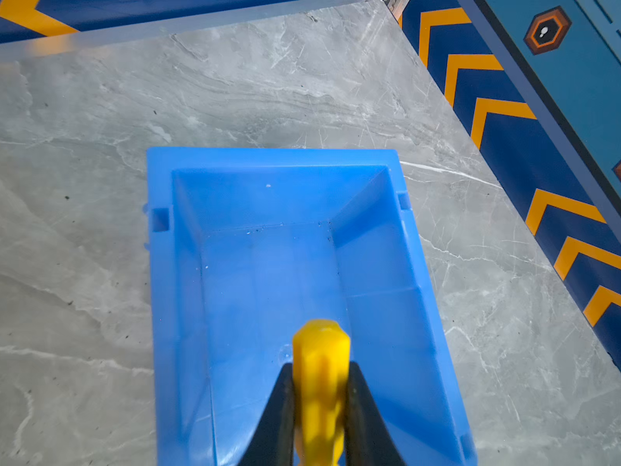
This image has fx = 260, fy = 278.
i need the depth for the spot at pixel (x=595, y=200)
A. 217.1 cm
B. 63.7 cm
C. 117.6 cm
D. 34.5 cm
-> D
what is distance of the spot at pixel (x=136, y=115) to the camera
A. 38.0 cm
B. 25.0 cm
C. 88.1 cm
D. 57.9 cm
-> B
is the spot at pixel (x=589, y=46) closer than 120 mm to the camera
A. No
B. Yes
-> A
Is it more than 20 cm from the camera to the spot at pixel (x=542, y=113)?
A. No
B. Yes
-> B
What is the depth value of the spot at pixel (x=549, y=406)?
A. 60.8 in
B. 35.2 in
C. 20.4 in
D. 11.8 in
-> D
